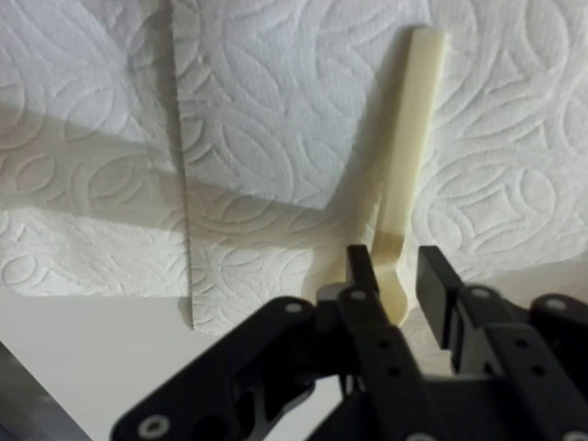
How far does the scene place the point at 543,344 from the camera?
0.10 m

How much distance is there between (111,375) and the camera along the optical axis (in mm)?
286

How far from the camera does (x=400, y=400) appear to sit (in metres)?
0.08

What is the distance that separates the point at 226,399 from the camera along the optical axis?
0.09 meters

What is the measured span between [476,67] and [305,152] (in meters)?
0.06

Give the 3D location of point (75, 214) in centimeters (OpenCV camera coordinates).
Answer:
(-8.7, -0.2, 18.4)

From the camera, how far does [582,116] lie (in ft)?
0.44

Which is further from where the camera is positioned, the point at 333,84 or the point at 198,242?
the point at 198,242

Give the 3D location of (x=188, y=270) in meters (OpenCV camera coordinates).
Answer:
(-0.047, 0.023, 0.206)

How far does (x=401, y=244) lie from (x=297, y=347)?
70mm

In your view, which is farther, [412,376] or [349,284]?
[349,284]

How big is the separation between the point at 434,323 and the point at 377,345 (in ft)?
0.19

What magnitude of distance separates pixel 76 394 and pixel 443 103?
0.994 ft

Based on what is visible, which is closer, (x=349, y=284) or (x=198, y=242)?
(x=349, y=284)

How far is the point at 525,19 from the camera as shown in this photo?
0.12 metres

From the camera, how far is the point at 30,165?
16.7 cm

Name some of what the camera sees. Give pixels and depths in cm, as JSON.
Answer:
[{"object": "pale yellow spoon", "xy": [413, 135], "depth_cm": 13.9}]

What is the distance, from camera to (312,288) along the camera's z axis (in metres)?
0.20
